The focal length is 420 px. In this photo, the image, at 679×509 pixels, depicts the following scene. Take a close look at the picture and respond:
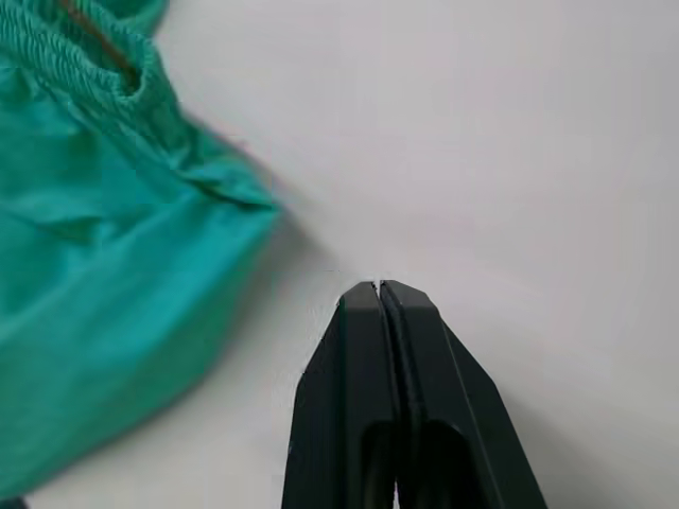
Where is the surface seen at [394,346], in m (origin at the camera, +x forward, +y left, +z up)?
(0.070, -0.010, -0.015)

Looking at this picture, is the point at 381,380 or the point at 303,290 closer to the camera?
the point at 381,380

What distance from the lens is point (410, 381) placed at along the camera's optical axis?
2.47 inches

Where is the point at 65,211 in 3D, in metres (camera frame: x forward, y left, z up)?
(0.173, 0.112, 0.018)

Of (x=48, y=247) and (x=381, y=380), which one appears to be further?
(x=48, y=247)

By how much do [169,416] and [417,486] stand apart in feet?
0.38

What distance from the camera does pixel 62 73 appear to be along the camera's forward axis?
7.12 inches

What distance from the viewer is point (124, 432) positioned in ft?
0.49

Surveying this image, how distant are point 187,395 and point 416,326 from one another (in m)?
0.11

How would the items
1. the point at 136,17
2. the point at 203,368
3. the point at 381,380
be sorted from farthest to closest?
the point at 136,17 > the point at 203,368 > the point at 381,380

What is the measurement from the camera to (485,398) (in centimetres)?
6.4

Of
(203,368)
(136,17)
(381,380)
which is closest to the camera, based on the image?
(381,380)

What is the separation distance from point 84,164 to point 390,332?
0.548ft

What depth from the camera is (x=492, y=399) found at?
65mm

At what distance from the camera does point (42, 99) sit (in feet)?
0.64

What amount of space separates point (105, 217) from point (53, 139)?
0.169 ft

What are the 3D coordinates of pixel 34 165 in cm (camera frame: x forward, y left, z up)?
(18.4, 13.3, 4.0)

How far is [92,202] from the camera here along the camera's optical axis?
17.2 centimetres

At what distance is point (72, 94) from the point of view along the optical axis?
0.595 ft

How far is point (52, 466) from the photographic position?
5.81 inches

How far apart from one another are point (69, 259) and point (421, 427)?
0.16 metres

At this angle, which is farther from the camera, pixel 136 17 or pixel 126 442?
pixel 136 17
